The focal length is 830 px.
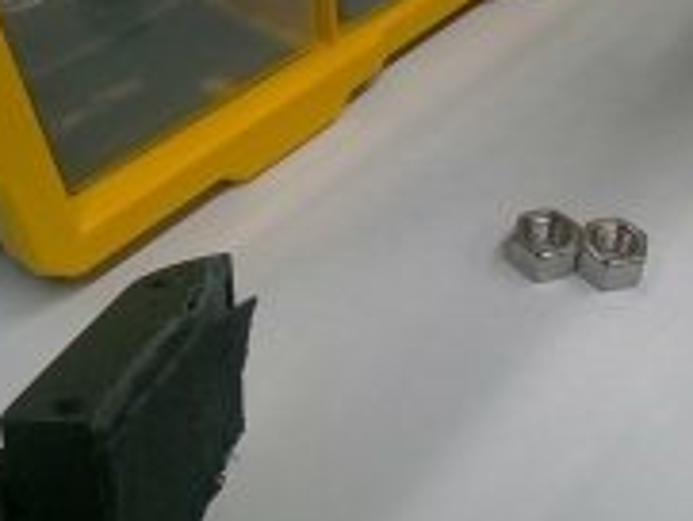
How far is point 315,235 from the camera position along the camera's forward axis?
11.12 inches

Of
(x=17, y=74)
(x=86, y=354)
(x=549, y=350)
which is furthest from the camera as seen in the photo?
(x=549, y=350)

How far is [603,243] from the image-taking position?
260 mm

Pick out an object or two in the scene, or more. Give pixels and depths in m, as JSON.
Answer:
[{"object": "nuts", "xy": [564, 247], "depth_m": 0.255}]

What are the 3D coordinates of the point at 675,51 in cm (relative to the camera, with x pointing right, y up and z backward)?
(14.3, 9.1, -34.6)

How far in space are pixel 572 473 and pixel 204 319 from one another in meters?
0.154

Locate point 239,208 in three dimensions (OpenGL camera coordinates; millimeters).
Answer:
(-36, 18, -293)

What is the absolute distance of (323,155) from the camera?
312 millimetres

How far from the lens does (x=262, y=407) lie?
0.778 feet

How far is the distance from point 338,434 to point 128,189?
0.103m

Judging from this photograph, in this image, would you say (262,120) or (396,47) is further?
(396,47)

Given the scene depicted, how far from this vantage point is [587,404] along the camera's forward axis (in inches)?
9.01

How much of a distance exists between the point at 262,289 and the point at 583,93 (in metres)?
0.157

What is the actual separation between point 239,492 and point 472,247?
0.109 m

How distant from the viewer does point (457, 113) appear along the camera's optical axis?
1.065 ft

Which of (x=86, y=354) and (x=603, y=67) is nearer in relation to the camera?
(x=86, y=354)

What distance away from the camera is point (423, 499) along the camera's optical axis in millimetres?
213

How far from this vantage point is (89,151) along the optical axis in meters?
0.261
